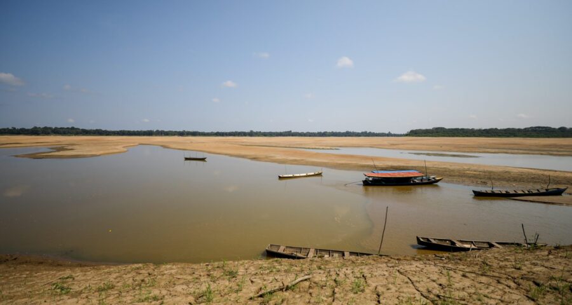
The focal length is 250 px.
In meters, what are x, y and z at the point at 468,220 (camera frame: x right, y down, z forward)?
(11.23, 4.16, 15.07)

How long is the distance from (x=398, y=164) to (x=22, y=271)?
35566mm

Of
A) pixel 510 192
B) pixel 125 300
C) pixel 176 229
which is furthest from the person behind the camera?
pixel 510 192

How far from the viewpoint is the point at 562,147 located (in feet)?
174

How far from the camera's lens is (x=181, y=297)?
625 cm

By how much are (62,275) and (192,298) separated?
5416mm

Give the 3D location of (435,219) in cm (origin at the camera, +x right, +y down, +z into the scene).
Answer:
(915, 412, 1506)

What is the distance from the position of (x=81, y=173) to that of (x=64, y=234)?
18.3m

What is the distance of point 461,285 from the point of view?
21.4ft

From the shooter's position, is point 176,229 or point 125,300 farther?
point 176,229

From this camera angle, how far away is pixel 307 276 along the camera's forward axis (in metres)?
7.07

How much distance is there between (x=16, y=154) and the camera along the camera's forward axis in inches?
1737

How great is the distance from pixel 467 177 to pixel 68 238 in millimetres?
33672

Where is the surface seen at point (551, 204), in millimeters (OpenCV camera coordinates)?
(19488, 3804, 18016)

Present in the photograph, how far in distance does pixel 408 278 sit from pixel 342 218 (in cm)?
804

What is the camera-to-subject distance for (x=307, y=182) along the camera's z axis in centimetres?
2517

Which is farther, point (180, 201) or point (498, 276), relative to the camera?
point (180, 201)

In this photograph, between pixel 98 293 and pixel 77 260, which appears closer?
pixel 98 293

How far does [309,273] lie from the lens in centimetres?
754

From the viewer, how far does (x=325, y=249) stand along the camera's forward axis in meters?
10.7

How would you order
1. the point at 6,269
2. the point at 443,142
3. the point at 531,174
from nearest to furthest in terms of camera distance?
the point at 6,269
the point at 531,174
the point at 443,142

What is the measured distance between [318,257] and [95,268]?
26.9 feet

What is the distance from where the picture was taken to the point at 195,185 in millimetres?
22688
